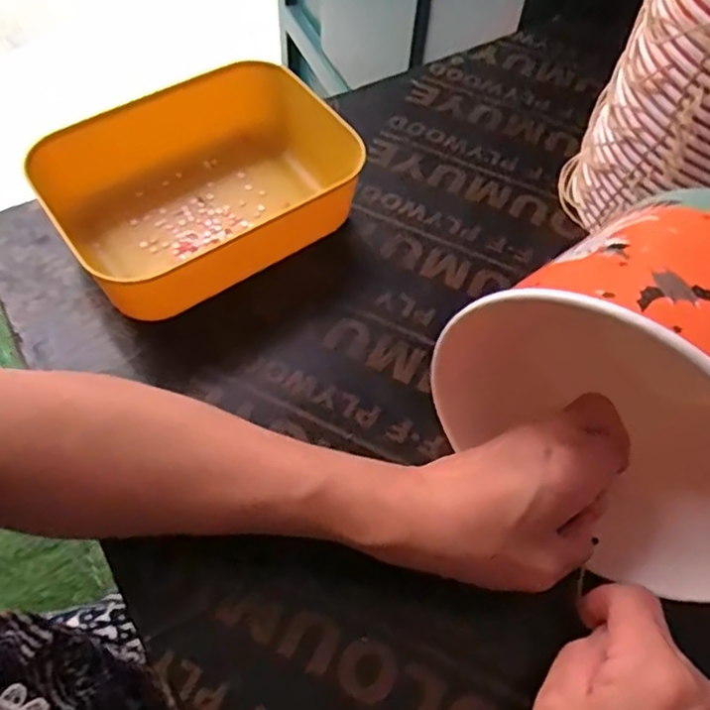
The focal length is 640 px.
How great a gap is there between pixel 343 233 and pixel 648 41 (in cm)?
21.5

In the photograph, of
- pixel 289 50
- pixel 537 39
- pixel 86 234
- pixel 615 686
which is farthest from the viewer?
pixel 289 50

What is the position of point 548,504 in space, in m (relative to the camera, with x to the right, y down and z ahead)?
(0.086, 0.066, 0.283)

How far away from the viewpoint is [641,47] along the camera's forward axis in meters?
0.371

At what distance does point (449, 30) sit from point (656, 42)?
0.492 meters

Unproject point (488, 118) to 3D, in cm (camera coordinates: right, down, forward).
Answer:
(11.0, -19.4, 52.3)

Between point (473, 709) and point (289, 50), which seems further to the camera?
point (289, 50)

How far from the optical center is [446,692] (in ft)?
0.983

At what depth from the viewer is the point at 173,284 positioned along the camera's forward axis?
14.50 inches

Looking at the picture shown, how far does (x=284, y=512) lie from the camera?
0.286 metres

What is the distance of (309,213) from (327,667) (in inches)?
10.02

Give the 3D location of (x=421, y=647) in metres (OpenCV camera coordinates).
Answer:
(0.033, 0.142, 0.310)

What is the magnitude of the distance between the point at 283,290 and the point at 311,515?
17.6 centimetres

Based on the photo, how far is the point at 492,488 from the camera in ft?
0.940

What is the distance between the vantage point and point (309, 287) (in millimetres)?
420

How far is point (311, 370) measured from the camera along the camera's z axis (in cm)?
38.5

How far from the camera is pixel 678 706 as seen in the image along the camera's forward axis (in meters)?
0.231

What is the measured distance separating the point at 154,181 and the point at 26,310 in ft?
0.413

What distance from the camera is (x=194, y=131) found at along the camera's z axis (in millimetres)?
455

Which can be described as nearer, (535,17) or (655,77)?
(655,77)

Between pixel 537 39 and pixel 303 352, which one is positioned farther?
pixel 537 39

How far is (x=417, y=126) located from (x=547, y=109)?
0.114 m

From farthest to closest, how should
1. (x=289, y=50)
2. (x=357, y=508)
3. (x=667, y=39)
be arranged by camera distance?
(x=289, y=50), (x=667, y=39), (x=357, y=508)
